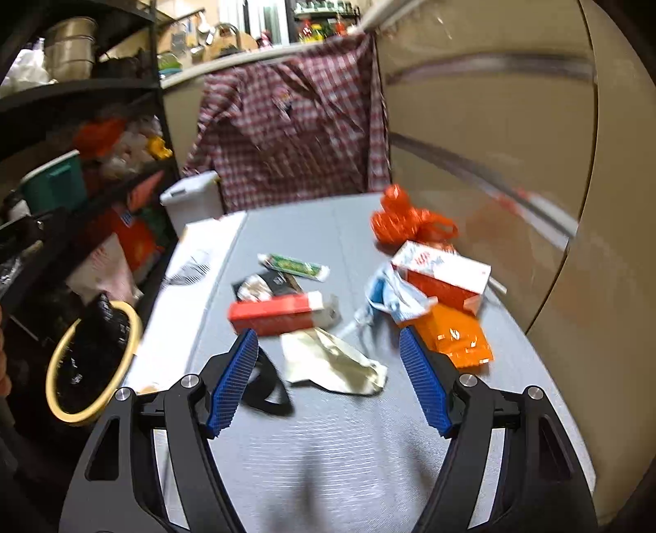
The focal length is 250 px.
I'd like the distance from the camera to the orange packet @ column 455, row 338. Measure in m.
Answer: 0.225 metres.
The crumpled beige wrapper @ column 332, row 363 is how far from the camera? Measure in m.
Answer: 0.218 metres.
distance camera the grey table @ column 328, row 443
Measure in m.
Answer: 0.172 metres.
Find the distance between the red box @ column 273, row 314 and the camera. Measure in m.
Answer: 0.260 metres.
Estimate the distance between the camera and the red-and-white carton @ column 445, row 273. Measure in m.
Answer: 0.270 metres.
